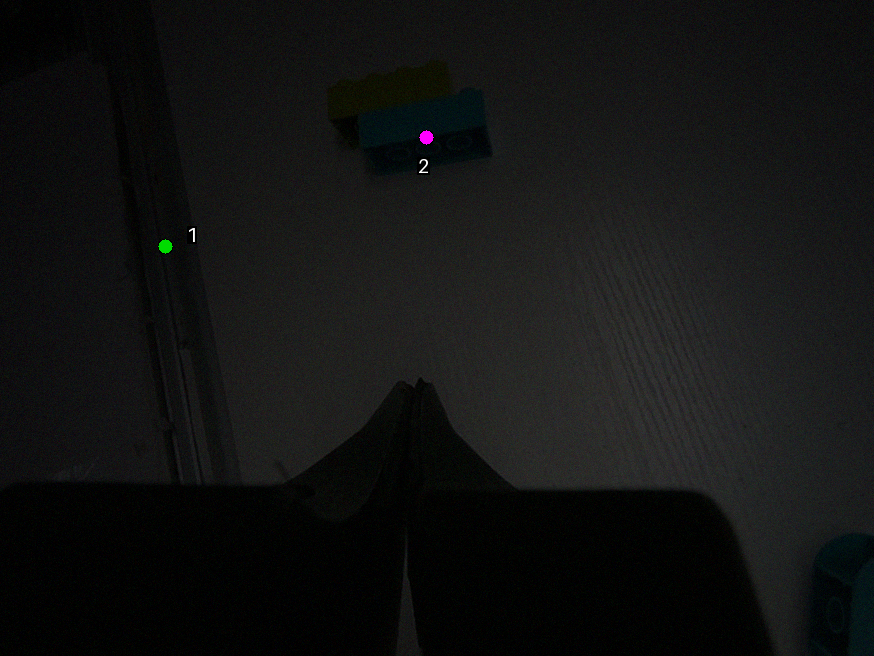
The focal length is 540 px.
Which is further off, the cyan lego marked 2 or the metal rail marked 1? The metal rail.
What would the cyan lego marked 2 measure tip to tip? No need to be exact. 6 cm.
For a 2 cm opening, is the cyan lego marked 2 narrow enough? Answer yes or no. No.
